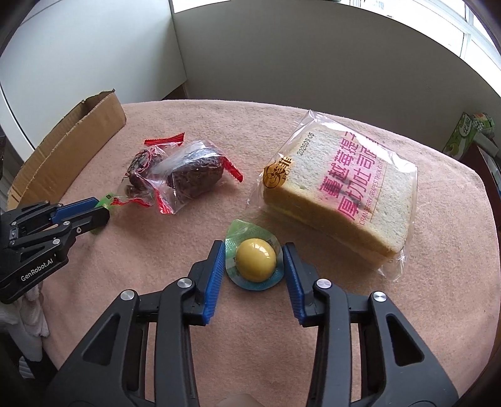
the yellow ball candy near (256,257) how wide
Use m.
0.023 meters.
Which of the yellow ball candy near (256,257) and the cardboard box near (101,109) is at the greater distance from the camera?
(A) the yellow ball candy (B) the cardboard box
(B) the cardboard box
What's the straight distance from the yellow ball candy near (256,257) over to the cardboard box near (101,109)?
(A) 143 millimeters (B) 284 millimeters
(B) 284 millimeters
